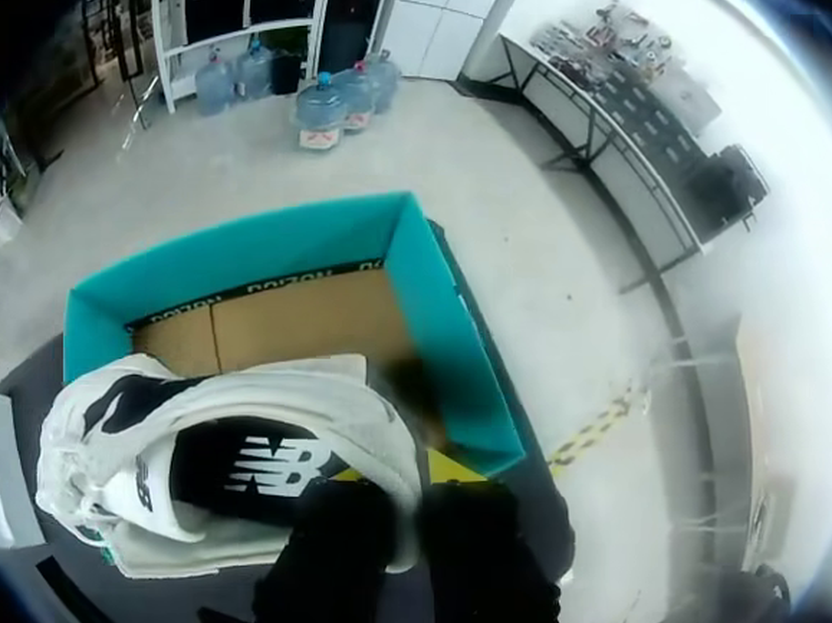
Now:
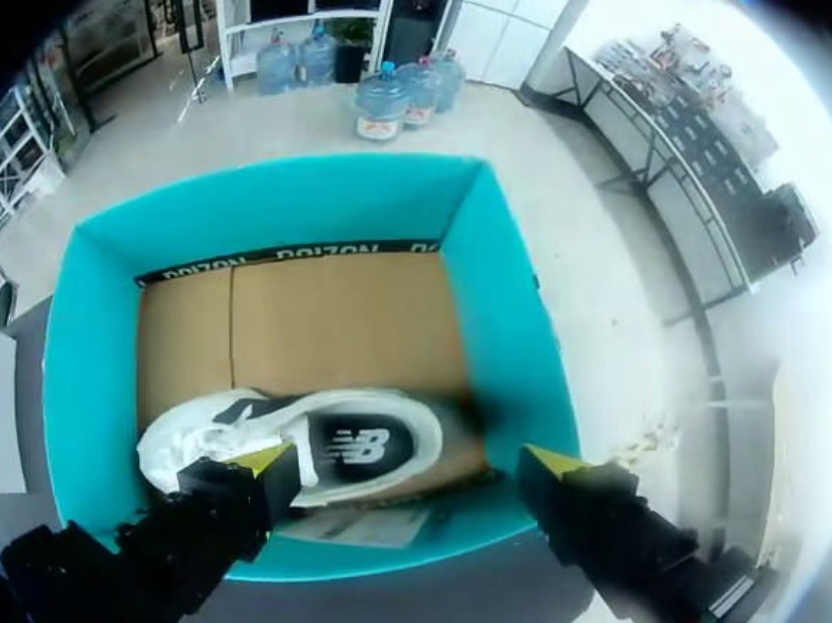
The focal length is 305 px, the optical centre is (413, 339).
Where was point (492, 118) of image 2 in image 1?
[431, 113]
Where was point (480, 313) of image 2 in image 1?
[420, 318]
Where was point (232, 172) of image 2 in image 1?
[204, 233]
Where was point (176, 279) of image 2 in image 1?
[161, 321]
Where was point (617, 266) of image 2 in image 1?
[566, 242]
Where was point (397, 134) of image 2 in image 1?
[338, 140]
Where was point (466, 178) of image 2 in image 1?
[394, 211]
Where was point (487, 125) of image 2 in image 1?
[427, 121]
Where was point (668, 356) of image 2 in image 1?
[628, 322]
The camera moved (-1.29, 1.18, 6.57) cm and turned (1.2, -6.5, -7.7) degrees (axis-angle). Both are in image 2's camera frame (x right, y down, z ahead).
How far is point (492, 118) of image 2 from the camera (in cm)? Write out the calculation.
Match in image 1: (431, 113)
Lens distortion: too large to triangulate
Depth ~ 174.1 cm
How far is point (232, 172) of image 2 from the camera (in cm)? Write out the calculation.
Match in image 1: (204, 233)
Lens distortion: too large to triangulate
Depth ~ 18.0 cm
